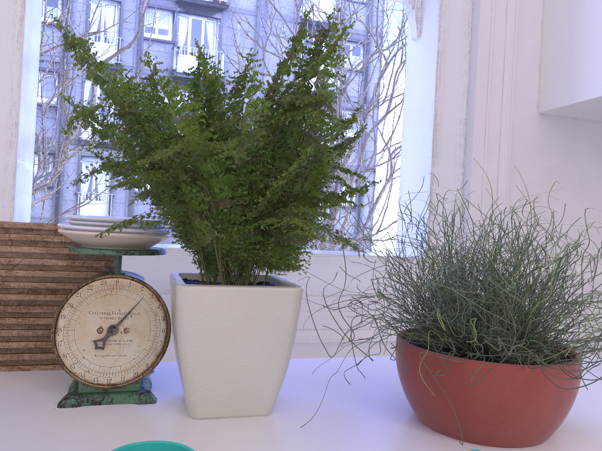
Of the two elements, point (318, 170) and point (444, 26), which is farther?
point (444, 26)

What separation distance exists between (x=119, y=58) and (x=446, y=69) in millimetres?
3565

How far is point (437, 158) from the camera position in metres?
1.44

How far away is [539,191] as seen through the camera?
1501mm

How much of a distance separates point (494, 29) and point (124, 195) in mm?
3529

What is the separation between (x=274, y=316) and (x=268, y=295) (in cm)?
3

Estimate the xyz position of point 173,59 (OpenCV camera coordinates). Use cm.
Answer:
(-109, -141, 443)

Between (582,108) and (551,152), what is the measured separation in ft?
0.48

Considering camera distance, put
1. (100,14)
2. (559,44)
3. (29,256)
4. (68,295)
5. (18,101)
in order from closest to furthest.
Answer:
(68,295) < (29,256) < (18,101) < (559,44) < (100,14)

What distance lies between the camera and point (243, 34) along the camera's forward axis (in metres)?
4.61

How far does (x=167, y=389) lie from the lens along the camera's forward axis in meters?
0.78

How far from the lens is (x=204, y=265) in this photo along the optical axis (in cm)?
68

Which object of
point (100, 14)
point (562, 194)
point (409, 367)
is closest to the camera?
point (409, 367)

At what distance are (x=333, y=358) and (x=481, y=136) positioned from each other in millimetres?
792

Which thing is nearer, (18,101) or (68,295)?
(68,295)

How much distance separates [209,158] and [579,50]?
3.88 ft

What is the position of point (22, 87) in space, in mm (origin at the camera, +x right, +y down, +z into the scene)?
(-613, -305, 1148)

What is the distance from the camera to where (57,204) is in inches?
165

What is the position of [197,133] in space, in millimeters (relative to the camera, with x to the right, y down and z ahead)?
(-113, -100, 565)

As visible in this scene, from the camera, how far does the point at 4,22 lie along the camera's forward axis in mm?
1124

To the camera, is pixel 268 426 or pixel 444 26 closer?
pixel 268 426

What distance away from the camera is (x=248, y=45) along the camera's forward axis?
4.62 meters

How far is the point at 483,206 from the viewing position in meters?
1.44
